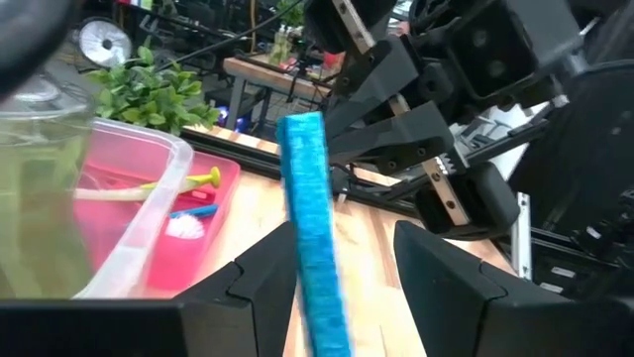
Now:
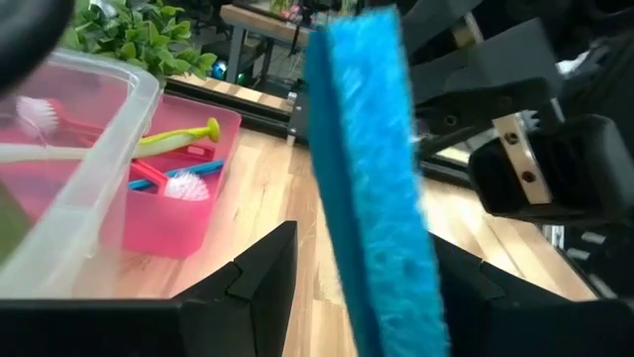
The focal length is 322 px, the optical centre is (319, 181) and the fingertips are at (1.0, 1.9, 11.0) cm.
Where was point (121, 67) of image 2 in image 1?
[163, 137]
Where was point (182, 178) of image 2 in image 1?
[182, 219]
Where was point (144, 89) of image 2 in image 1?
[182, 155]
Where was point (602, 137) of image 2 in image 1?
[486, 176]
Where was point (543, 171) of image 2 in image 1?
[460, 200]
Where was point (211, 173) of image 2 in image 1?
[209, 215]
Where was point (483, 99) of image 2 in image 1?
[410, 150]
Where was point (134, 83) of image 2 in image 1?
[174, 151]
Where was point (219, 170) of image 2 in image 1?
[215, 212]
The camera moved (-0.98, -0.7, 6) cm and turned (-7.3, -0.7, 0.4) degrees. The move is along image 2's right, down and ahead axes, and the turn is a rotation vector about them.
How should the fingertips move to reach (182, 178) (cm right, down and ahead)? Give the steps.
In image 1: (182, 219)
Lens distortion: small
Corrected for the turn = (182, 219) rotated by (7.3, 0.7, -0.4) degrees = (188, 179)
Disparity in x = 188 − 182 = 6 px, too small to triangulate
Depth ≈ 29.8 cm
Right of the camera = (x − centre x) × depth ÷ focal length = (182 − 319) × 29.8 ÷ 322 = -12.7 cm
Down from the camera = (y − centre y) × depth ÷ focal length = (178 − 181) × 29.8 ÷ 322 = -0.3 cm
Offset = (right, down, depth) − fingertips = (-12.7, -0.3, 29.8) − (1.0, 1.9, 11.0) = (-13.7, -2.2, 18.8) cm
Between the fingers? no
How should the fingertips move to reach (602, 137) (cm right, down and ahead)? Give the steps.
In image 1: (486, 176)
Lens distortion: small
Corrected for the turn = (486, 176) rotated by (7.3, 0.7, -0.4) degrees = (493, 133)
Disparity in x = 493 − 602 = -109 px
Pixels from centre = 493 − 319 = 174 px
Depth = (focal length × move right − pixels from centre × move ahead) ÷ disparity = (322 × (-0.98) − 174 × 6) ÷ (-109) = (-315.56 − 1044) ÷ (-109) = -1359.56 ÷ (-109) = 12.5 cm
Right of the camera ≈ 11.2 cm
Down from the camera ≈ -1.7 cm
Offset = (right, down, depth) − fingertips = (11.2, -1.7, 12.5) − (1.0, 1.9, 11.0) = (10.2, -3.6, 1.5) cm
Between the fingers? no
